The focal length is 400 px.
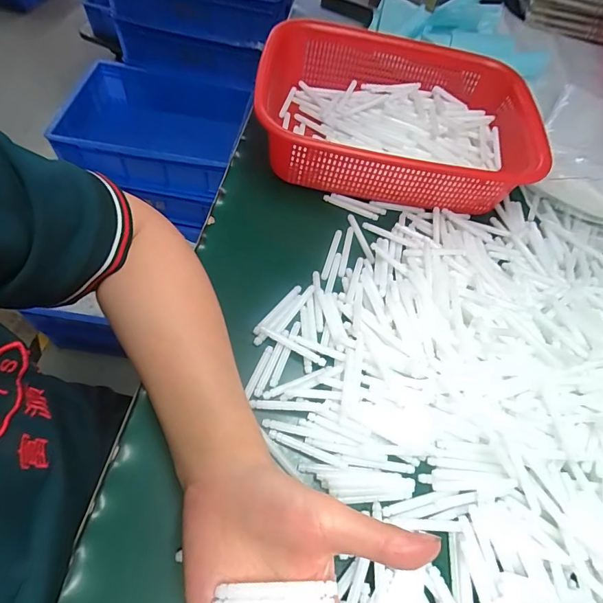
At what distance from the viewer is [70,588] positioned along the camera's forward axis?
0.23m

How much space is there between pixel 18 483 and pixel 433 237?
0.36 meters

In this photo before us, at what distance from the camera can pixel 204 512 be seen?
0.689 feet

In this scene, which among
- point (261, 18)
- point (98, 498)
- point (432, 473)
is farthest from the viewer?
point (261, 18)

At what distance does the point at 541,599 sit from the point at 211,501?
0.21 m

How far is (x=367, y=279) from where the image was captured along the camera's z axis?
357mm

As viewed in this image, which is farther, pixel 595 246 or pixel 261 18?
pixel 261 18

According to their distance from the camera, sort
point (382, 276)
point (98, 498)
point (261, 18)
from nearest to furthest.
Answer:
point (98, 498) → point (382, 276) → point (261, 18)

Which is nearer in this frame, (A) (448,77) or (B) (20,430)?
(B) (20,430)

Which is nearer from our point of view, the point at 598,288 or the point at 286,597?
the point at 286,597

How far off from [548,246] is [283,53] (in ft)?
1.15

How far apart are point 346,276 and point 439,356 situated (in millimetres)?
105

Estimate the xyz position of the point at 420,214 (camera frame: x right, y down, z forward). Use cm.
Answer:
(12.1, -8.8, 41.2)

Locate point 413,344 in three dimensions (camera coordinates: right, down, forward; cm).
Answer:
(8.8, 3.4, 31.6)

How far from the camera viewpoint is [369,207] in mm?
409

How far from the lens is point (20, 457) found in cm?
19.9

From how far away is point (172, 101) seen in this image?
1011mm

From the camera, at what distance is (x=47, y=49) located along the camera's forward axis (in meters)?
1.57

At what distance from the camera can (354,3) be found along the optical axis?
58.3 centimetres

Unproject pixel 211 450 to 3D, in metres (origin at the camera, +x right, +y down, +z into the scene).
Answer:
(-0.050, 0.083, 0.227)

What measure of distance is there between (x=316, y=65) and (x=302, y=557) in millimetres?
468

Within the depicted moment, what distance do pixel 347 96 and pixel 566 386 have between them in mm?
374

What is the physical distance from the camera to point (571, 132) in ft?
1.56
